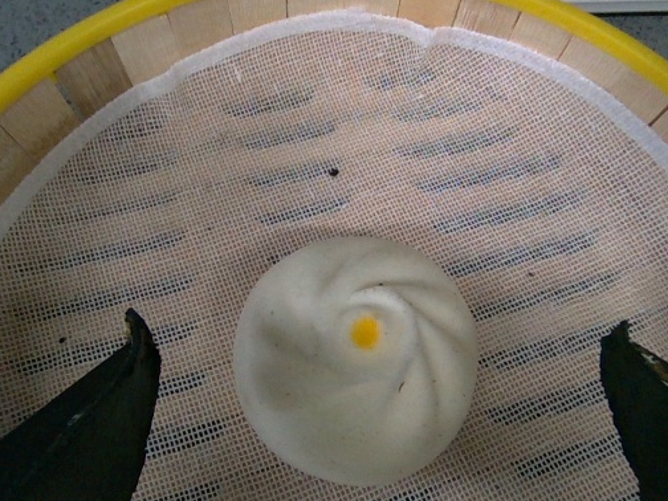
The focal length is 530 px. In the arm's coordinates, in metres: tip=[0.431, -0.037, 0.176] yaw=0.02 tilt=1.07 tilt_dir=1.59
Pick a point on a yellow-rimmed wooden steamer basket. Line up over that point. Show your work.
Yellow-rimmed wooden steamer basket: pixel (485, 499)
Spot straight below the gripper: (373, 355)
Error right in the picture ≈ 0.031 m
Error up in the picture ≈ -0.022 m
Picture right, in the arm's axes = (cos(yaw), sin(yaw)) = (cos(0.02), sin(0.02)) = (1.000, 0.020)
Picture up, in the arm's axes = (-sin(yaw), cos(yaw)) = (-0.020, 1.000)
Move = error right * picture right + error up * picture up = 0.031 * (1.000, 0.020) + (-0.022) * (-0.020, 1.000) = (0.031, -0.021) m
Target = tip + move = (0.431, -0.037) + (0.031, -0.021) = (0.462, -0.058) m
Distance to move = sqrt(0.031^2 + (-0.021)^2) = 0.037 m
Already lined up (within 0.02 m)? 0.037 >= 0.02, so no
